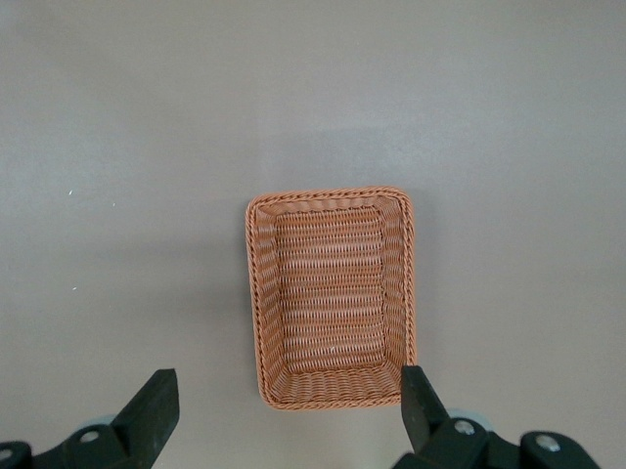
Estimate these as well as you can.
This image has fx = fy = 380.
From fingertips to the brown basket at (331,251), what's the distance (mm)? -> 448 millimeters
